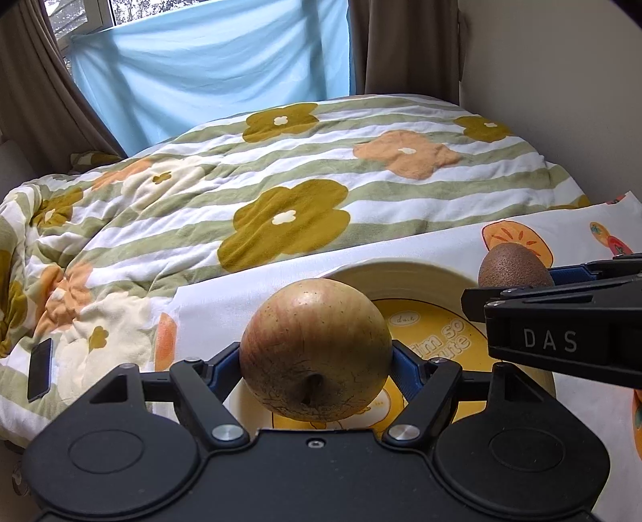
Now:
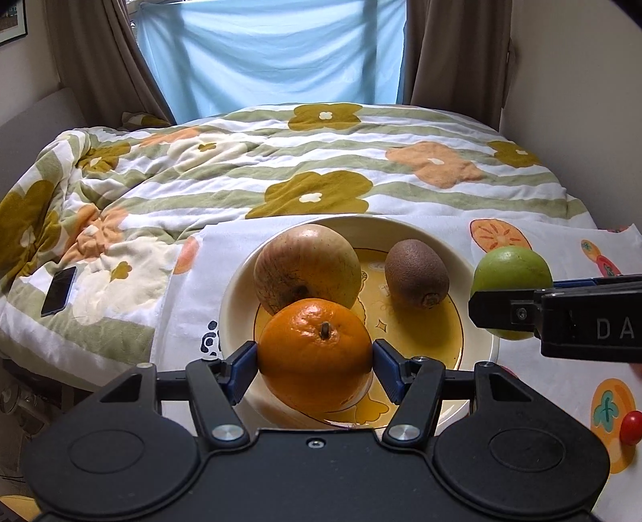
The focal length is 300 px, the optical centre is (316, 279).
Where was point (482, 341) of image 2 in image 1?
hidden
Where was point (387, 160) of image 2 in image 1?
[357, 158]
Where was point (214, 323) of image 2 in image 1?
hidden
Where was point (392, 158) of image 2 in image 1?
[361, 155]
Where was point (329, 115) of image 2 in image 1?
[284, 119]
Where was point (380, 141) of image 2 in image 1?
[344, 138]
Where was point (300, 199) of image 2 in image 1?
[273, 221]
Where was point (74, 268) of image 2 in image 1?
[50, 340]
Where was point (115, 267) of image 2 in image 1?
[91, 334]
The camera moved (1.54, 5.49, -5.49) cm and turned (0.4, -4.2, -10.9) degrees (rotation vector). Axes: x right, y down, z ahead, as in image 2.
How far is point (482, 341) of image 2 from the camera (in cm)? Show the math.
Match in image 1: hidden, so can't triangulate
Depth by eye ≈ 18.7 cm
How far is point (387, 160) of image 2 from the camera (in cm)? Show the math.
Match in image 1: (357, 158)
Lens distortion: too large to triangulate
Depth by eye ≈ 76.9 cm
